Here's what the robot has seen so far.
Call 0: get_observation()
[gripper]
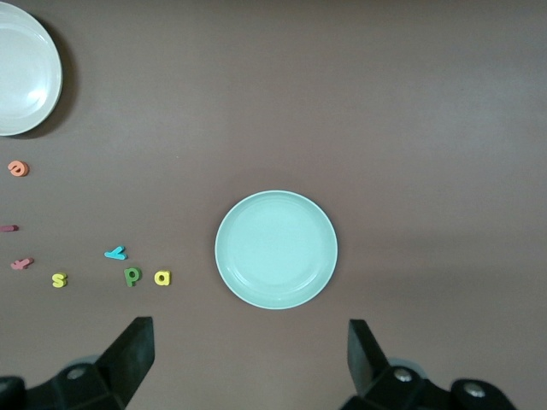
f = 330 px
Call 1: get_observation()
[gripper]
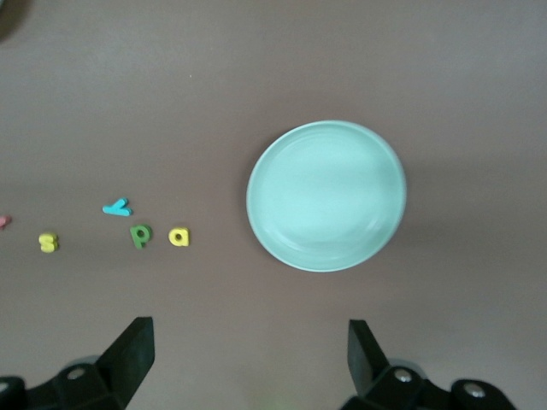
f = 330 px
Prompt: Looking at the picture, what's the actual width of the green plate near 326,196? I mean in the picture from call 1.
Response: 20.2 centimeters

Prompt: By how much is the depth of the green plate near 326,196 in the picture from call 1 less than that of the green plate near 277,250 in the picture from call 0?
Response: 12.0 centimeters

